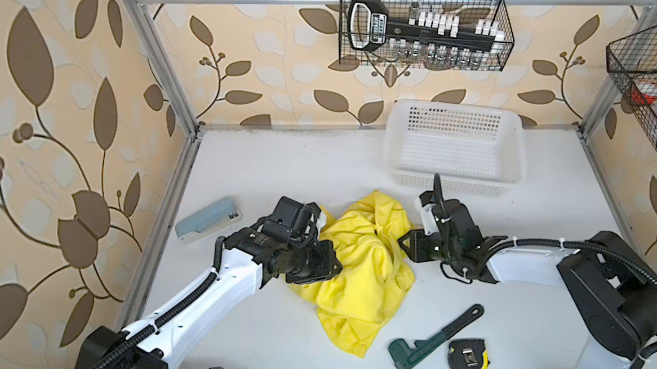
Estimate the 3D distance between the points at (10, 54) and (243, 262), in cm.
49.5
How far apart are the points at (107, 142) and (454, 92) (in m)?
0.867
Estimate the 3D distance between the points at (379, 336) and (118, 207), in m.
0.640
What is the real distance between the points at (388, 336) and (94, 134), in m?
0.727
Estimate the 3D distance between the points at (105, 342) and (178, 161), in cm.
85.9
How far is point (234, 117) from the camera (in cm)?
124.3
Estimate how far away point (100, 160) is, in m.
0.867
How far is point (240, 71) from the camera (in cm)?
112.0
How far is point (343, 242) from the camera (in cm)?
85.6
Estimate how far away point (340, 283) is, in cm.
79.8
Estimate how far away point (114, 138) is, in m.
0.904
